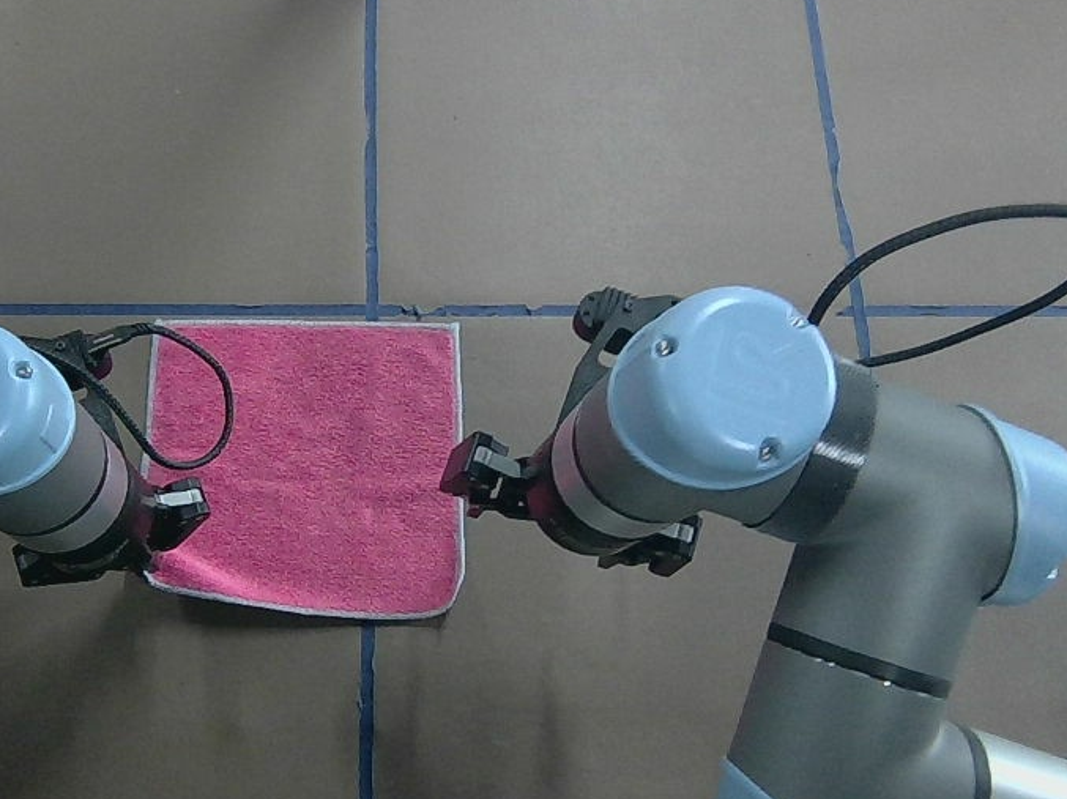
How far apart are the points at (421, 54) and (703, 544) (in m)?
0.498
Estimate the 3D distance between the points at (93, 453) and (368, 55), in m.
0.570
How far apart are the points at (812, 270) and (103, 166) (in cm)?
60.2
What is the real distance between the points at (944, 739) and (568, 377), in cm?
47.3
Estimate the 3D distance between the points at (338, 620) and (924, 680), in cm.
45.2
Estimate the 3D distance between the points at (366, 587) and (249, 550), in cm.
9.1
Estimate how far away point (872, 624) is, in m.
0.435
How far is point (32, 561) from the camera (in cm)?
69.0
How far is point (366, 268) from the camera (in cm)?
90.8
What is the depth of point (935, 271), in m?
0.915
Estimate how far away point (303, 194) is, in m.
0.934
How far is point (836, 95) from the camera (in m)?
0.975
